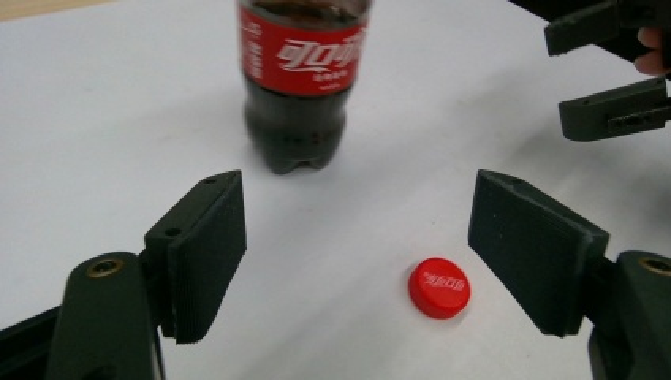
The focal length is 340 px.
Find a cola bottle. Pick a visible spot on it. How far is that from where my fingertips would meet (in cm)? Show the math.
Where the fingertips would meet: at (366, 209), depth ≈ 11.2 cm
Cola bottle: at (301, 35), depth ≈ 14.2 cm
Ahead = object depth − fingertip depth = 14.2 − 11.2 = 3.0 cm
Right of the fingertips ≈ -2.4 cm
Down from the fingertips ≈ -7.1 cm
Straight-line distance = √(ahead² + right² + down²) = √(3.0² + (-2.4)² + (-7.1)²) = 8.1 cm
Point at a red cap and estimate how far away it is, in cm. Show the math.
Pixel: (439, 285)
Opposite edges: (419, 308), (458, 269)
Size in the image = √((458 − 419)² + (308 − 269)²) = 55 px
Actual size ≈ 2.9 cm
Depth = focal length × actual size ÷ size in the image = 340 × 2.9 ÷ 55 = 17.9 cm
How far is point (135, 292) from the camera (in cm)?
6.1
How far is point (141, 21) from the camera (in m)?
0.287
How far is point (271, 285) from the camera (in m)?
0.170
